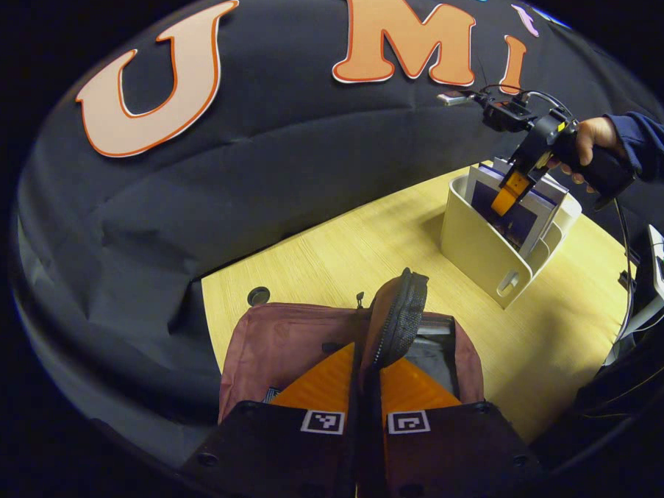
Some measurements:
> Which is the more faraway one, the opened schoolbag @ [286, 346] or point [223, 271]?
Point [223, 271]
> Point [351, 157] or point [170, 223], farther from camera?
Point [351, 157]
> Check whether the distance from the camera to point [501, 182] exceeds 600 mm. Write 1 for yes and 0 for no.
0
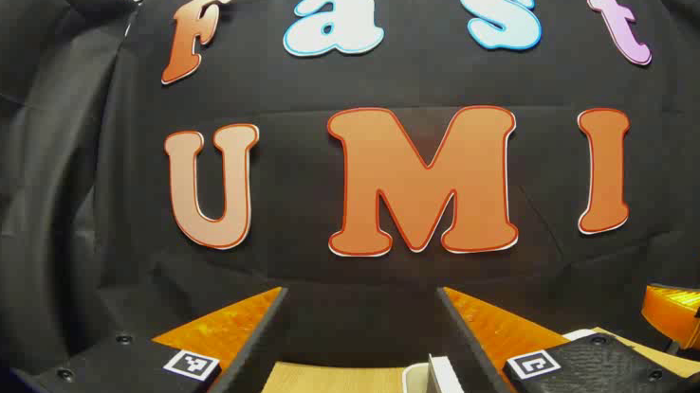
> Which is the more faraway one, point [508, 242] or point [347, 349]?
Point [347, 349]
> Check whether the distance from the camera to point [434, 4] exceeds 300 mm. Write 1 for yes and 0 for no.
1
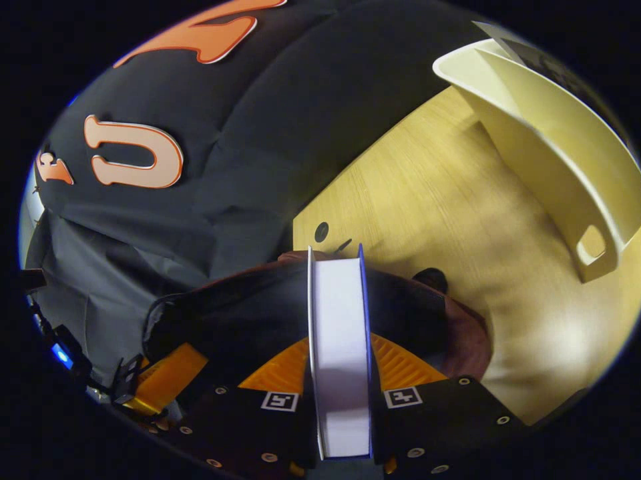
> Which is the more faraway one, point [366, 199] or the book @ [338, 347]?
Point [366, 199]
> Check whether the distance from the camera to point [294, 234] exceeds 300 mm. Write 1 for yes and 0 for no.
1
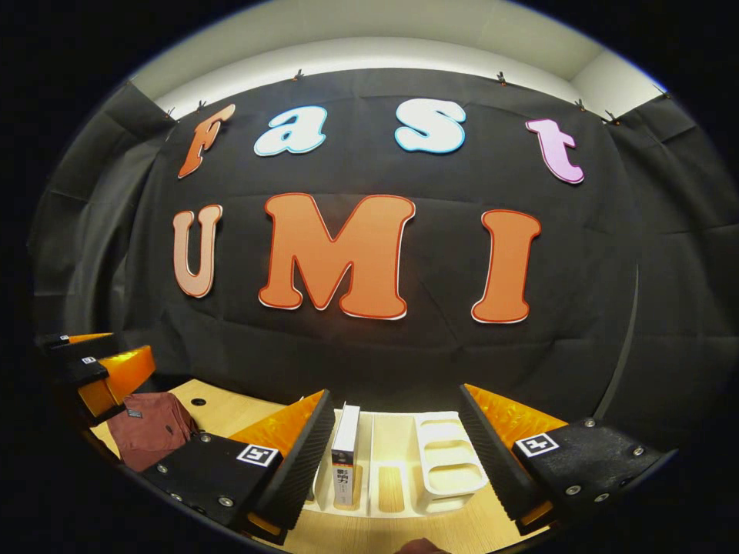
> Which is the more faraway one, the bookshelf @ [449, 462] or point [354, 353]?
Point [354, 353]
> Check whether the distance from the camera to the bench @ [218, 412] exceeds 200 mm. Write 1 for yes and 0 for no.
1
